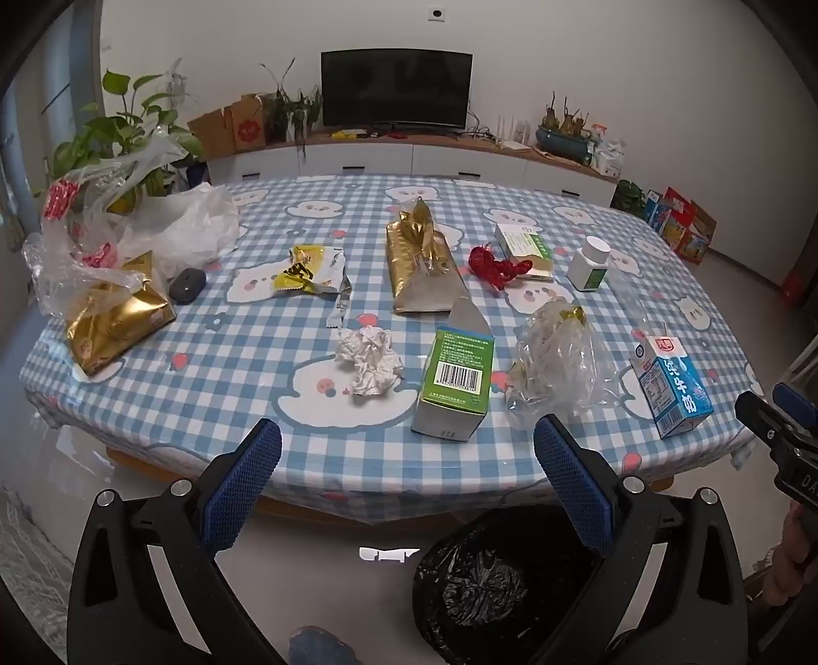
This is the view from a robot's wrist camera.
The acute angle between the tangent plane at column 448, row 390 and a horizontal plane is 2 deg.
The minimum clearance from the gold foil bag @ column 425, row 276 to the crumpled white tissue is 1.9in.
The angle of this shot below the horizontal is 48 deg.
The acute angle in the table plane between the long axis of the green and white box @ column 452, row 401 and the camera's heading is 11 deg.
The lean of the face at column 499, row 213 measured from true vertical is 90 deg.
